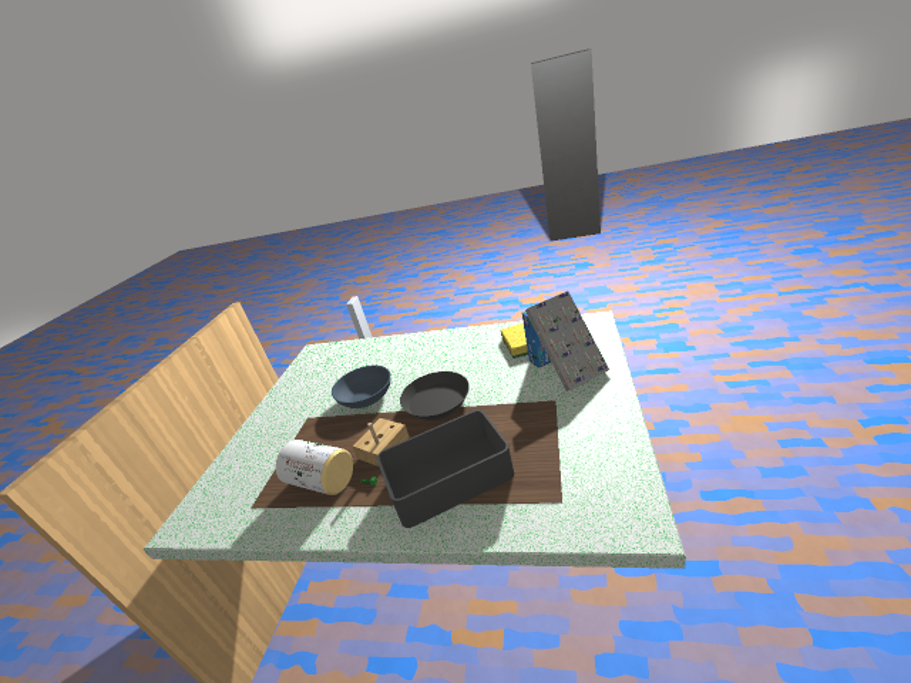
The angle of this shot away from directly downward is 60 degrees.
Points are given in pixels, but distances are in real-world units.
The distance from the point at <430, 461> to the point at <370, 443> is 4.4 in.
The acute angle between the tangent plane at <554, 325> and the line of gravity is 39 degrees.
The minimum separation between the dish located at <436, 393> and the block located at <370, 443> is 1.2 in.
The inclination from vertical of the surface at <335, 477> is 0 degrees.
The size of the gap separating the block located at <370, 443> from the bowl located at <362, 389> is 2.6 in.
